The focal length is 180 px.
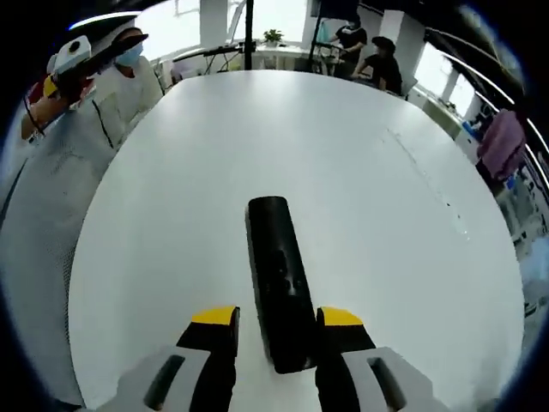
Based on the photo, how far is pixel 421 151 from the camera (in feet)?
0.997

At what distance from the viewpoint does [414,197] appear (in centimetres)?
21.5

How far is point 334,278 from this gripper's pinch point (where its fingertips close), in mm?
48

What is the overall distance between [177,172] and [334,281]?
0.223 metres

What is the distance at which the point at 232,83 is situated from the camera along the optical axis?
415mm

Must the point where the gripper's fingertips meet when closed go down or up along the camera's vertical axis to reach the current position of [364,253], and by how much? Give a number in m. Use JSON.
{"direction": "up", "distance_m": 0.021}

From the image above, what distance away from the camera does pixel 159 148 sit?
236 millimetres

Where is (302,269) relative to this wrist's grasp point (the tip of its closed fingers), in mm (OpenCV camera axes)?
(10, -15, 12)

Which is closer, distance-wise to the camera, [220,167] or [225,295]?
[225,295]

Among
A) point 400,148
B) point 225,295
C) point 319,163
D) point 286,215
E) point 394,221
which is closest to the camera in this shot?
point 225,295

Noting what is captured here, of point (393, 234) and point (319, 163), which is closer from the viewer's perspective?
point (393, 234)

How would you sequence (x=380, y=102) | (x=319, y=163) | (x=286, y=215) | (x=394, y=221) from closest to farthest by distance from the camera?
(x=286, y=215)
(x=394, y=221)
(x=319, y=163)
(x=380, y=102)

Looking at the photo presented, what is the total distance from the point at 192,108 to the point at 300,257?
382mm

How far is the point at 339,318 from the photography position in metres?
0.083

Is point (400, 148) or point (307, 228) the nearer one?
point (307, 228)

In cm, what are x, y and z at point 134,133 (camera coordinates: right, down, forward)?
(-30.6, -18.7, 27.0)

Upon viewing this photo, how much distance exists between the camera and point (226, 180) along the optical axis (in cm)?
20.3

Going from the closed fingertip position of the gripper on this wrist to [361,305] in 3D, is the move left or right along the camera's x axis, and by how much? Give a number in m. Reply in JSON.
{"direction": "right", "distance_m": 0.066}

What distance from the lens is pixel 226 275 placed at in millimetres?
146

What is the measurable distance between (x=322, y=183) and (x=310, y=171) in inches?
0.92

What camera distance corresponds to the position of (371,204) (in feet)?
0.651

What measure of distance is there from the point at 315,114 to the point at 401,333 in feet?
1.239

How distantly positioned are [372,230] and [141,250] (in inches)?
9.80

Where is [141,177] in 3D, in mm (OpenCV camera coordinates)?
(-192, -61, 202)

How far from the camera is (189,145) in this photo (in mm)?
238

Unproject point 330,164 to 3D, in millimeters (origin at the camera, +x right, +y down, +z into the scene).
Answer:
(75, -75, 230)

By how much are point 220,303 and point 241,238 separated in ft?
0.206
